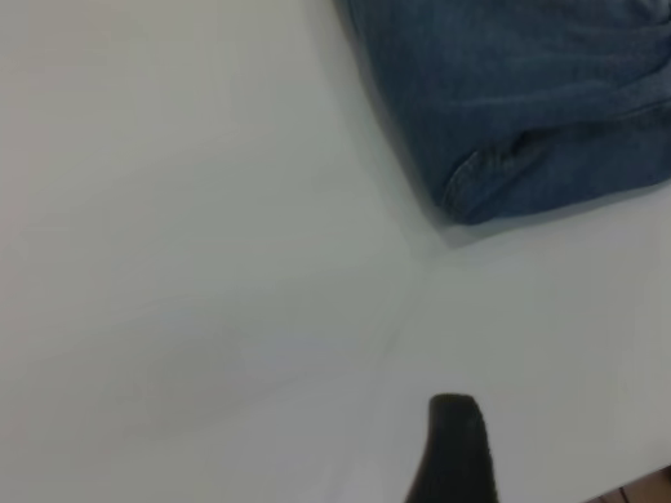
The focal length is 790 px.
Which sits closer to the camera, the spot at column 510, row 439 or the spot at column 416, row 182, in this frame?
The spot at column 510, row 439.
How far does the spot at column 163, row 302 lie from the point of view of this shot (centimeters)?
About 43 centimetres.
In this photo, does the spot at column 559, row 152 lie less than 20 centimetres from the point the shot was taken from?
No.
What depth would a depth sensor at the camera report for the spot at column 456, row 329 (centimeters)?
About 44 centimetres.
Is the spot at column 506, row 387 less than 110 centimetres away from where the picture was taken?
Yes.
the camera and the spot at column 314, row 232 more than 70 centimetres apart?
No.
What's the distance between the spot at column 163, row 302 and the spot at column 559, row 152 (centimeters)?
About 24 centimetres.
